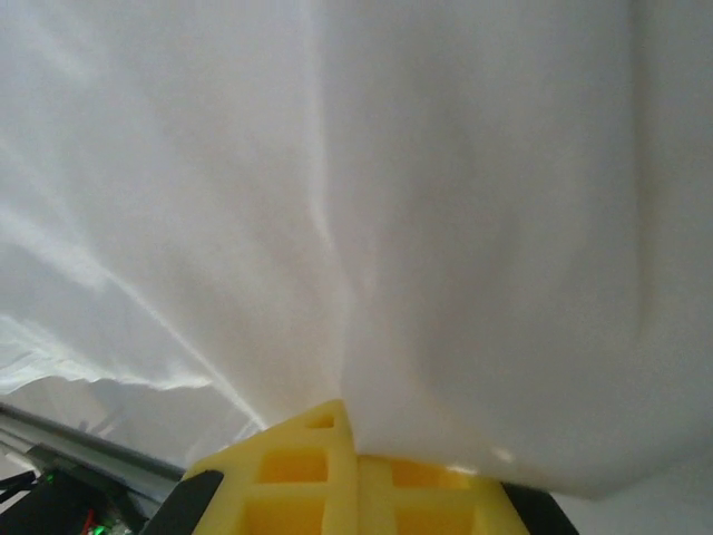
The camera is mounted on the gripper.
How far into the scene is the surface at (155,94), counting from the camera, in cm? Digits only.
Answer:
10.5
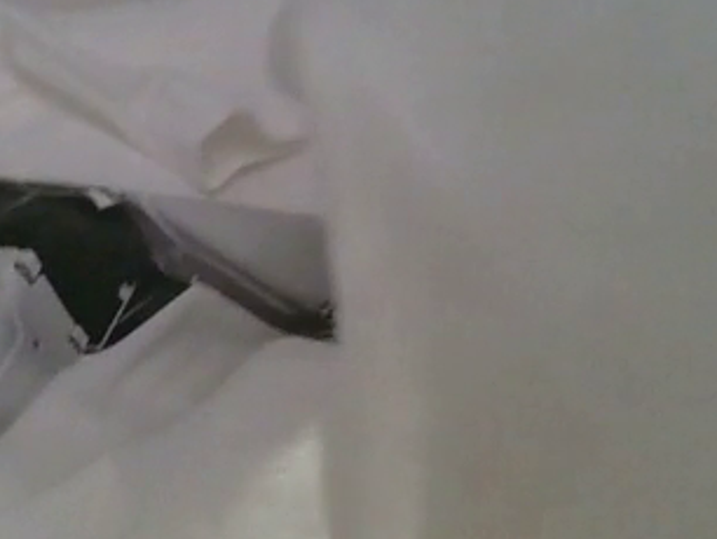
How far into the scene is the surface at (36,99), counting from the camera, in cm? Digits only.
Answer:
27.0
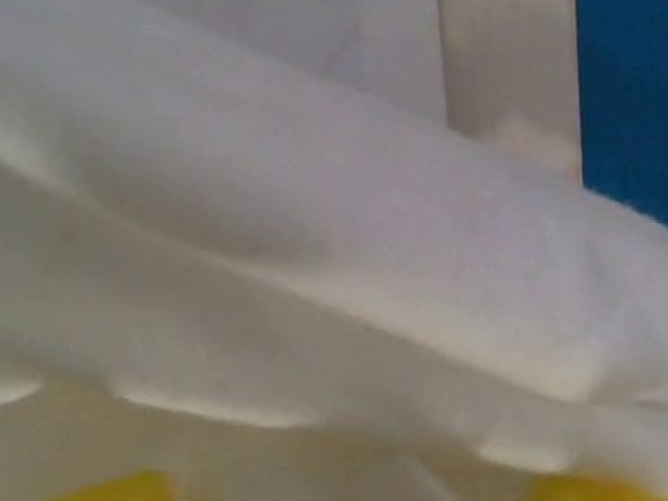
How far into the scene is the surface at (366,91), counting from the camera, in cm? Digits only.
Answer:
49.6
